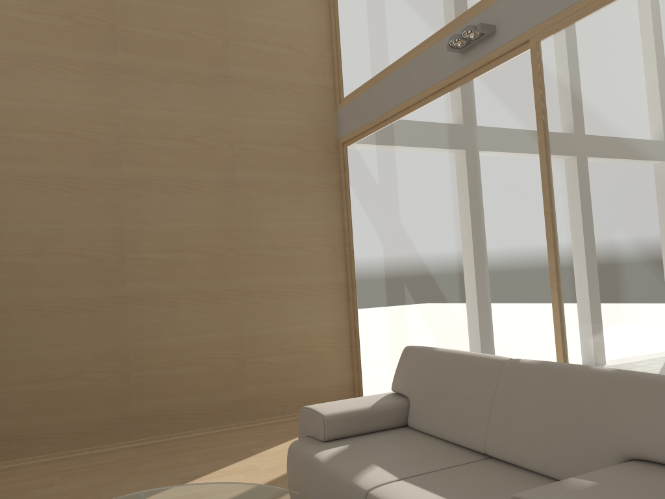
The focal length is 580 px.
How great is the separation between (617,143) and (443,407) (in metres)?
1.62

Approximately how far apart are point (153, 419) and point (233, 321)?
3.47 feet

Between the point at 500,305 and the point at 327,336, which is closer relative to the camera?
the point at 500,305

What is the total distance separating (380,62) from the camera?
5146 mm

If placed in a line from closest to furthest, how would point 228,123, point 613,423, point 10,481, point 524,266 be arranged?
point 613,423
point 524,266
point 10,481
point 228,123

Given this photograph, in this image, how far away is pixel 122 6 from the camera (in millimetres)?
5052

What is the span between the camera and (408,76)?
15.4 feet

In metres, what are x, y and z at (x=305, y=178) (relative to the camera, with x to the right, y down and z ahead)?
(-0.27, -0.70, 5.67)

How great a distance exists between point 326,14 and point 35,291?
12.6 ft

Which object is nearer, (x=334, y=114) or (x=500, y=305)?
(x=500, y=305)

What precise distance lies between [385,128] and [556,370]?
3.18m

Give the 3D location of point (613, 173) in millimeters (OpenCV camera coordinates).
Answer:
(1468, -399, 3010)

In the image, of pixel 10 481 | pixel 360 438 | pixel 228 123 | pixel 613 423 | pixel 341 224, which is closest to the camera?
pixel 613 423

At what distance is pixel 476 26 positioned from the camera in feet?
12.3

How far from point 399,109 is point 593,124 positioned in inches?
78.5

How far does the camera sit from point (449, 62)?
13.8 feet

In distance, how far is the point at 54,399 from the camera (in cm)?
457

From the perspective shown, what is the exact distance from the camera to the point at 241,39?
5.51 m

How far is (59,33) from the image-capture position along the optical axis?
481 cm

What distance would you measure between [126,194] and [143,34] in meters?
1.45

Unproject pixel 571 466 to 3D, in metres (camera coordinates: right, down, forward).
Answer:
(0.88, 0.80, 2.13)

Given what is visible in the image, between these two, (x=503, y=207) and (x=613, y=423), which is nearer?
(x=613, y=423)

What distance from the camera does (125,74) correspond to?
5.01m
